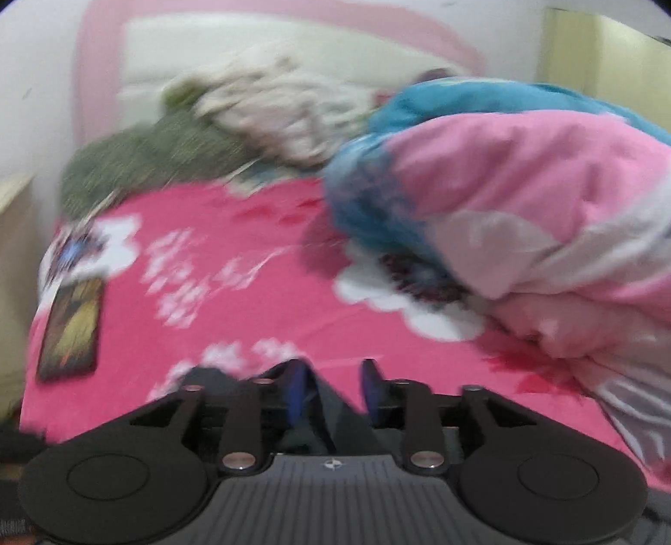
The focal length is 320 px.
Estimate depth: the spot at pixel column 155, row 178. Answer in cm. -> Looks like 52.2 cm.
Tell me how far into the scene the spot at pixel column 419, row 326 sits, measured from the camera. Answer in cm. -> 33.4 cm.
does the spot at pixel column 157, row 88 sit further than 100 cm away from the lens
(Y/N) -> N
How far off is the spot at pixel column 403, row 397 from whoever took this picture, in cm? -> The camera is 9.0 cm from the spot at pixel column 403, row 397.
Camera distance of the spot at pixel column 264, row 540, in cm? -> It's 3.2 cm away.
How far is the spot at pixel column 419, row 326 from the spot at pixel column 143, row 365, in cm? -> I get 27.5 cm.
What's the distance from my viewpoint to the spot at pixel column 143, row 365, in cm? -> Approximately 23.6 cm.
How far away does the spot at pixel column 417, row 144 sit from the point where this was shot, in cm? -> It's about 26.4 cm away.
